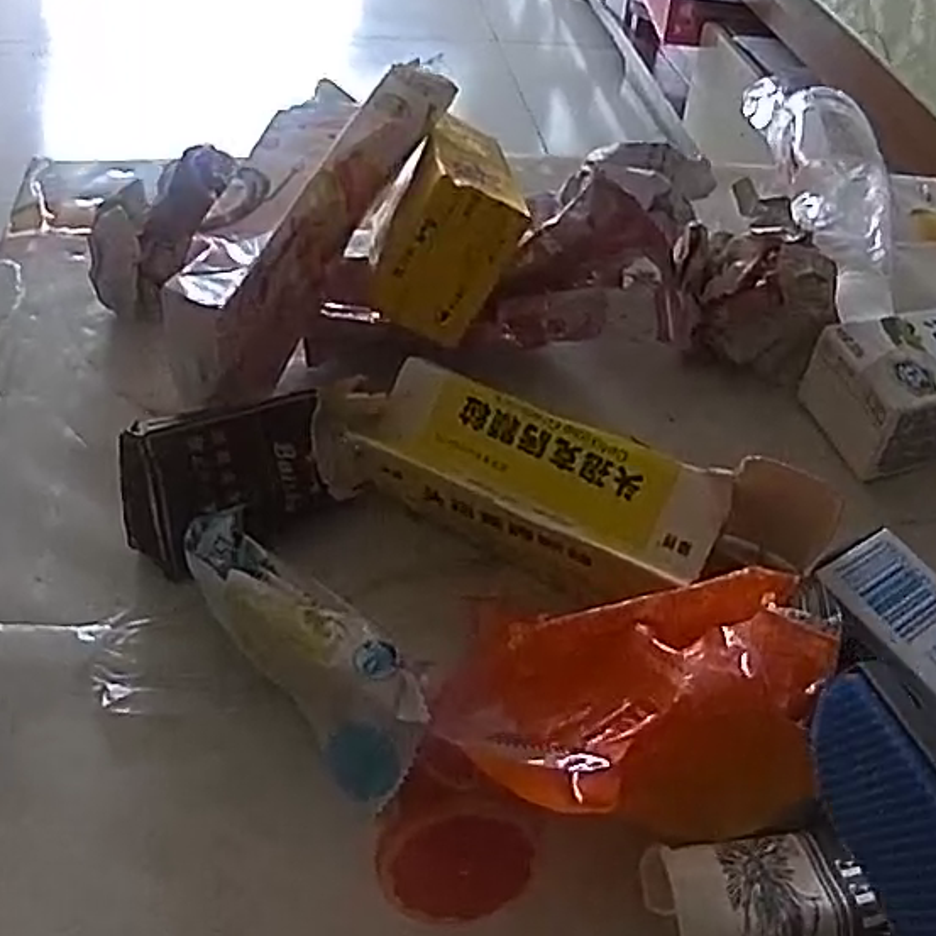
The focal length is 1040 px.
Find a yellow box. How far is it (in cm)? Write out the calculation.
Pixel: (447, 244)
Opposite edges: (396, 205), (510, 259)
Size in pixels = sqrt((510 - 396)^2 + (259 - 205)^2) = 126 px
True size: about 4.3 cm
Distance from the camera = focal length * true size / size in pixels = 1040 * 4.3 / 126 = 35.5 cm
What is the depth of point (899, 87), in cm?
85.1
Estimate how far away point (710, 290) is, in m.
0.401
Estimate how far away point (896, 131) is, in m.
0.880
